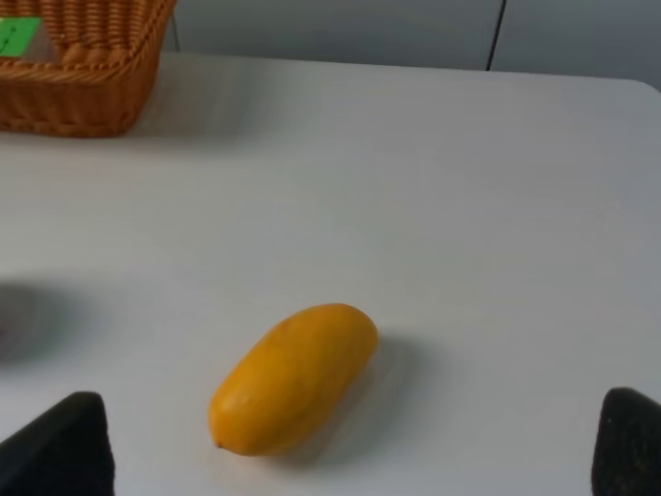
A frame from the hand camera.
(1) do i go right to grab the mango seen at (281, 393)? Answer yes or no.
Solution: no
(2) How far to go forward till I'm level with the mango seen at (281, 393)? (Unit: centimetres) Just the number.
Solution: 18.2
